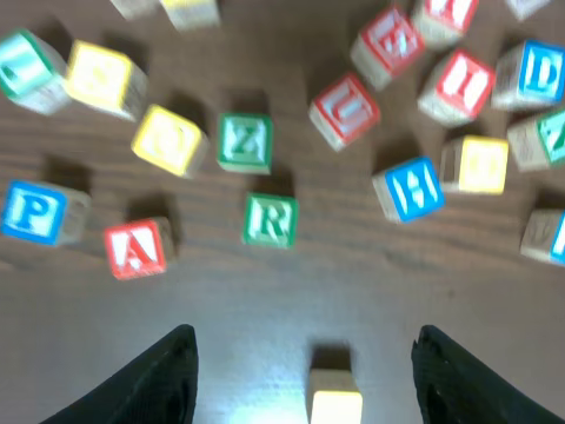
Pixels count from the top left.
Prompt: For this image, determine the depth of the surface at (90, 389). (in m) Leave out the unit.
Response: 0.253

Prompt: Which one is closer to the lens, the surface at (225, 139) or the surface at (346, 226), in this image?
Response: surface at (225, 139)

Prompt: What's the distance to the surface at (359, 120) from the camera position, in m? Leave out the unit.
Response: 0.223

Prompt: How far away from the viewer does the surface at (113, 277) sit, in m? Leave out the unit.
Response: 0.251

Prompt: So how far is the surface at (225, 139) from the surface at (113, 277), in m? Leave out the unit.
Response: 0.117

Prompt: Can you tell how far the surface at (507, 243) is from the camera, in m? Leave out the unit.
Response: 0.260

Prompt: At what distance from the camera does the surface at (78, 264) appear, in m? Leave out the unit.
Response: 0.250

